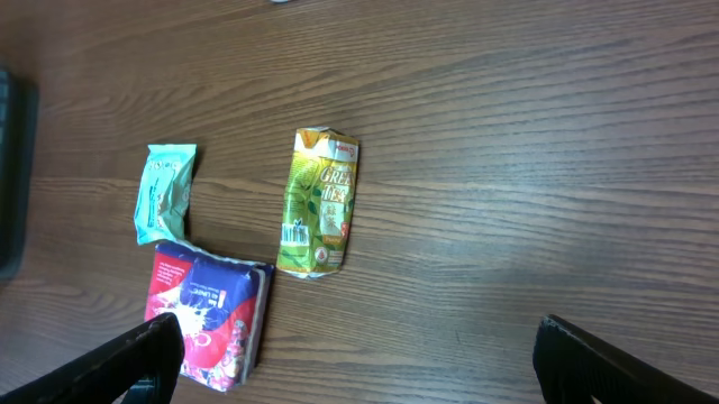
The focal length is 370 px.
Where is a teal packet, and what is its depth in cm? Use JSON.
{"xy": [163, 196], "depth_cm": 42.6}
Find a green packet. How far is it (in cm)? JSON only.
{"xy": [322, 170], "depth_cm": 33.0}
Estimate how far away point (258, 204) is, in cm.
41.5
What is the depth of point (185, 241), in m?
0.41
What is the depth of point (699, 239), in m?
0.26
